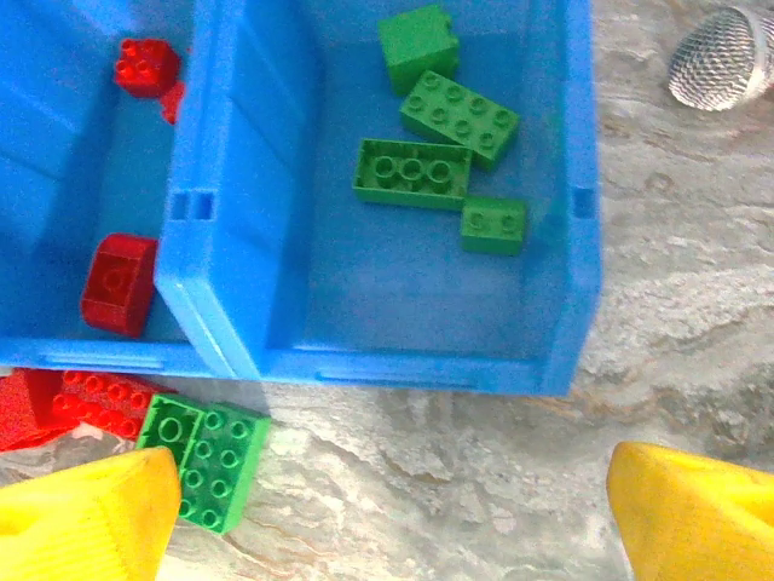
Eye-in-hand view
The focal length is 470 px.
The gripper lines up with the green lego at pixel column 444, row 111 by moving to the right.
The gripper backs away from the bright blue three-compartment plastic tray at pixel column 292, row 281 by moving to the right.
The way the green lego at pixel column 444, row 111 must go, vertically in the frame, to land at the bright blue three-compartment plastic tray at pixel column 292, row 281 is down.
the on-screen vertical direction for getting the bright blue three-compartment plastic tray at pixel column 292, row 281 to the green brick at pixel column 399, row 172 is up
